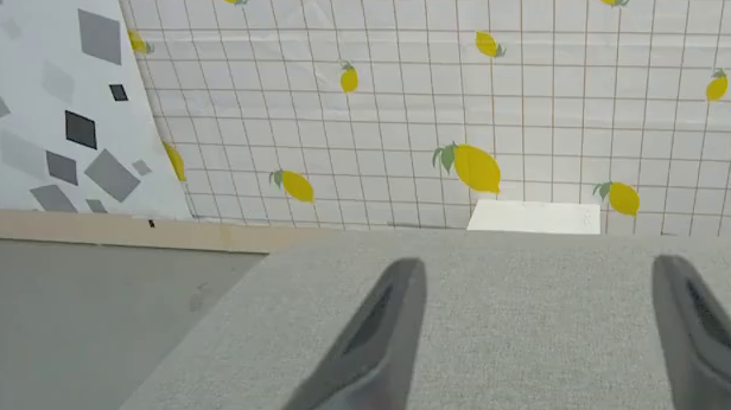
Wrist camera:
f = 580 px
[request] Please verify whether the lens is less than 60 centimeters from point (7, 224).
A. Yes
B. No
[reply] B. No
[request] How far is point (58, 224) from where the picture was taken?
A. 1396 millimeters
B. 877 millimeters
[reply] A. 1396 millimeters
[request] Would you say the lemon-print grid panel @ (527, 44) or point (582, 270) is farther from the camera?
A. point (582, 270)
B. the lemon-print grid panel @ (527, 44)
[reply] B. the lemon-print grid panel @ (527, 44)
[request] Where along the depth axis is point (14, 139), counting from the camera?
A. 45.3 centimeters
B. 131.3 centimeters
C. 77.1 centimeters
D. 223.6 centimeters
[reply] B. 131.3 centimeters
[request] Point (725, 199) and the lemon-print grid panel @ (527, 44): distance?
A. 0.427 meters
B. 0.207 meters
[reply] A. 0.427 meters
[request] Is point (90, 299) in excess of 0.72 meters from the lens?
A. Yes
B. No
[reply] A. Yes
